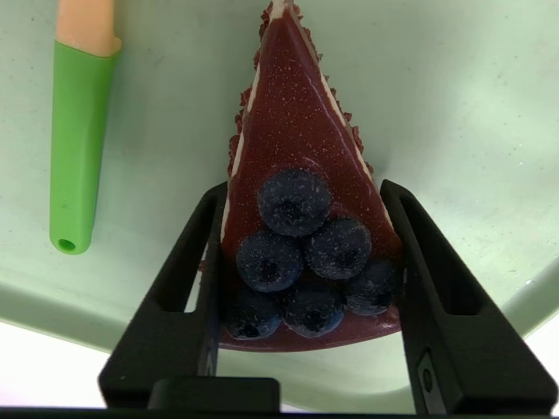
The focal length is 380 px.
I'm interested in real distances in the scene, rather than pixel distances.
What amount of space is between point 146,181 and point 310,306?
7.3cm

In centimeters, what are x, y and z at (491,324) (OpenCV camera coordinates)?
(4.5, 2.4, 8.0)

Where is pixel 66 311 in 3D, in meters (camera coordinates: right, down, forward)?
(-0.095, 0.046, 0.165)

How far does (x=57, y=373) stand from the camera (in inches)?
7.61

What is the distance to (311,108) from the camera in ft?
0.30

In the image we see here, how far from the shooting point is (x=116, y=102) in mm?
118

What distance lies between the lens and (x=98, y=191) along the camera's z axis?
5.07 inches

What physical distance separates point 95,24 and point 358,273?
0.09 metres

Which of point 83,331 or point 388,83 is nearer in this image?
point 388,83

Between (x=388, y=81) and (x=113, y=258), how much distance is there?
122 millimetres

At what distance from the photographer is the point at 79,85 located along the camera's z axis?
4.02 inches

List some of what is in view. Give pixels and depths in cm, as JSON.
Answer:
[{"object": "toy cake slice", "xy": [297, 127], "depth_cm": 9.3}]

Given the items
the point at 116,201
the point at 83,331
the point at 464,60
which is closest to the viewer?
the point at 464,60

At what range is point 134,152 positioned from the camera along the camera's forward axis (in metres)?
0.13

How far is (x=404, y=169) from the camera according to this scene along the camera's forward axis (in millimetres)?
132

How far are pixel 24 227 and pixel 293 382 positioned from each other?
0.472 ft

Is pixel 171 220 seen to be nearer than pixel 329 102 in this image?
No

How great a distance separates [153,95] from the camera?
117mm
